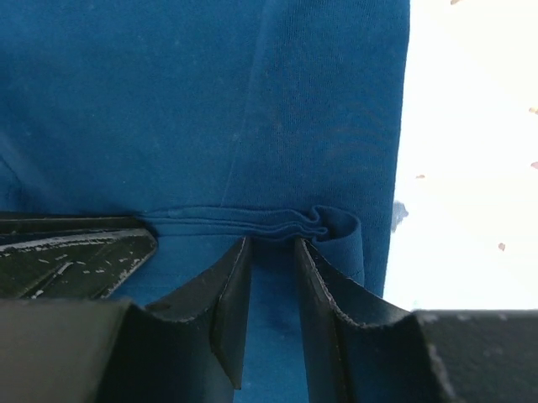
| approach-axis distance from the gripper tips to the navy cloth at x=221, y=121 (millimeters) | 33 |
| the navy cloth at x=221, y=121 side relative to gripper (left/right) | left |
